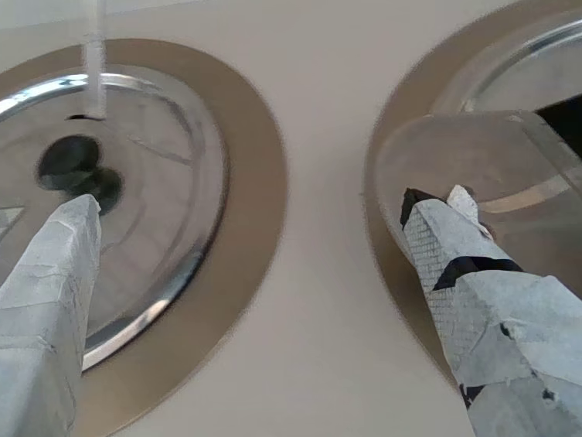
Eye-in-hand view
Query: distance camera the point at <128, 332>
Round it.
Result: roughly 0.25 m
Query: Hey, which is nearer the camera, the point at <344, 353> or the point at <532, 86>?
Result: the point at <344, 353>
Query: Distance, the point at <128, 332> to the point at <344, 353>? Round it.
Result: roughly 0.11 m
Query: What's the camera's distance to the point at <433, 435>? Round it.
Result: roughly 0.21 m
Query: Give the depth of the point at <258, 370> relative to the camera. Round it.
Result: roughly 0.24 m
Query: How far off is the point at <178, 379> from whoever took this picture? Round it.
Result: roughly 0.24 m
